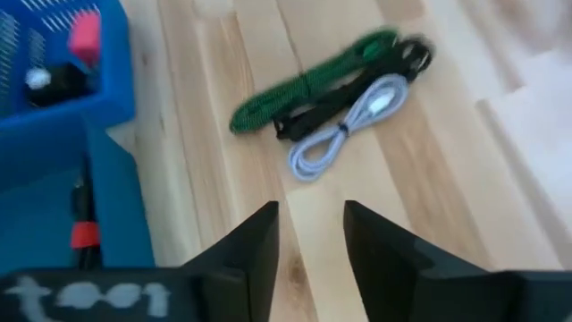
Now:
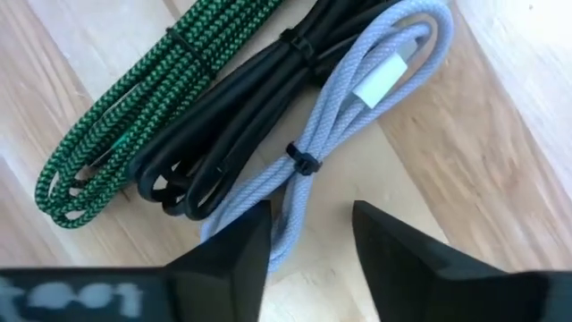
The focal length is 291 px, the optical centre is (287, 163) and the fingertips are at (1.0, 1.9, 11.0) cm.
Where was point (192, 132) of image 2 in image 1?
[298, 111]
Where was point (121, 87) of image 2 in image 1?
[271, 89]
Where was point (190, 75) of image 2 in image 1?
[302, 92]
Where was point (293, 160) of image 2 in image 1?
[339, 126]
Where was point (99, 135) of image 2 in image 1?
[257, 104]
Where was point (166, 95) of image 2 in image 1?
[289, 97]
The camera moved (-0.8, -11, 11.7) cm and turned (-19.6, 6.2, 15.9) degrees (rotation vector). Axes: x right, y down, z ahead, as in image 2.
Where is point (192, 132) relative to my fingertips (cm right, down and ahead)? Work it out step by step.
Match in image 1: (298, 111)
Lens distortion: small
With the camera's turn undone = (298, 111) rotated by (19.6, -6.2, -15.9) degrees = (234, 1)
Disparity in y = 1 - 132 = -131 px
Pixels from centre = 1 - 163 = -162 px
Depth = (focal length * move down - pixels from centre * move ahead) / disparity = (291 * (-11) - (-162) * 11.7) / (-131) = (-3201 - (-1895.4)) / (-131) = -1305.6 / (-131) = 10.0 cm
Right of the camera = (x - centre x) * depth / focal length = (192 - 287) * 10.0 / 291 = -3.3 cm
Down from the camera = (y - centre y) * depth / focal length = (132 - 163) * 10.0 / 291 = -1.1 cm
Offset = (right, down, depth) - fingertips = (-3.3, -1.1, 10.0) - (1.0, 1.9, 11.0) = (-4.3, -3.0, -1.0) cm
Is that point where the fingertips would close? no
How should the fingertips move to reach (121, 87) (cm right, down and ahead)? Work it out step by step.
Match in image 1: (271, 89)
Lens distortion: small
With the camera's turn undone = (271, 89) rotated by (19.6, -6.2, -15.9) degrees = (195, -19)
Disparity in y = -19 - 87 = -106 px
Pixels from centre = -19 - 163 = -182 px
Depth = (focal length * move down - pixels from centre * move ahead) / disparity = (291 * (-11) - (-182) * 11.7) / (-106) = (-3201 - (-2129.4)) / (-106) = -1071.6 / (-106) = 10.1 cm
Right of the camera = (x - centre x) * depth / focal length = (121 - 287) * 10.1 / 291 = -5.8 cm
Down from the camera = (y - centre y) * depth / focal length = (87 - 163) * 10.1 / 291 = -2.6 cm
Offset = (right, down, depth) - fingertips = (-5.8, -2.6, 10.1) - (1.0, 1.9, 11.0) = (-6.8, -4.5, -0.9) cm
Is that point where the fingertips would close? no
